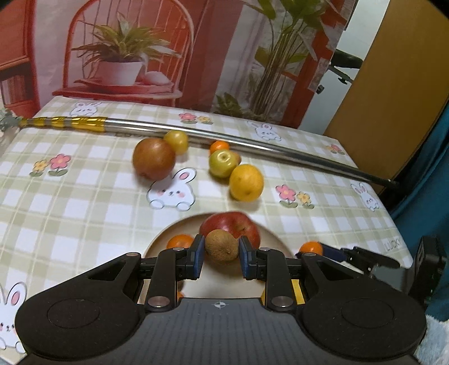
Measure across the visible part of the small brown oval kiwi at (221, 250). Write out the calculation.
Physical size ≈ 2.3 cm
Opposite edges: (221, 229), (221, 262)
Size in the image = 262 - 229 = 33 px
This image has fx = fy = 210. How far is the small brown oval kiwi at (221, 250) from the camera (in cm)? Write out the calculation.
Distance from the camera = focal length × physical size / size in the image = 210 × 2.3 / 33 = 14.6 cm
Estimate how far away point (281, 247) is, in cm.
26.1
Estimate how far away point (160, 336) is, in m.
0.044
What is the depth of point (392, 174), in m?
0.532
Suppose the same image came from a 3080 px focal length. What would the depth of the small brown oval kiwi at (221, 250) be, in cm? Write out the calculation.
Distance from the camera = focal length × physical size / size in the image = 3080 × 2.3 / 33 = 214.7 cm
